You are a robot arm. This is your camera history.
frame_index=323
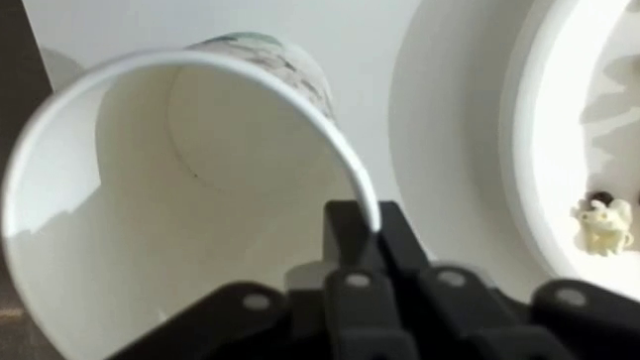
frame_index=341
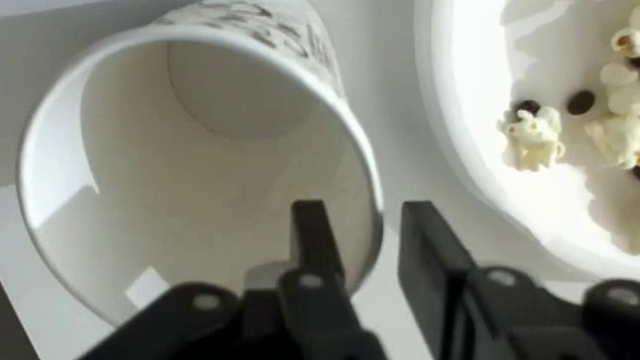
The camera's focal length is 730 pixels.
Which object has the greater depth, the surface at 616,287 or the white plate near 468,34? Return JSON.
{"value": "white plate near 468,34"}
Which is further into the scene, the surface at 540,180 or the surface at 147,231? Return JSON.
{"value": "surface at 540,180"}
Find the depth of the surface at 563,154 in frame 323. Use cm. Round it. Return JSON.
{"value_cm": 29}
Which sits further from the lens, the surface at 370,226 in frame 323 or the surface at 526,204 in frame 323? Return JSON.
{"value": "surface at 526,204 in frame 323"}
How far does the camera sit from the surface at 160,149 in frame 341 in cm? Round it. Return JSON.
{"value_cm": 24}
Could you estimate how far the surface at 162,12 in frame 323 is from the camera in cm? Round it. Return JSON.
{"value_cm": 31}
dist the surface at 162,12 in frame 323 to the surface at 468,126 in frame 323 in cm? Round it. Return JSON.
{"value_cm": 14}
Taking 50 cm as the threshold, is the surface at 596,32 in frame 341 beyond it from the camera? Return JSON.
{"value": false}
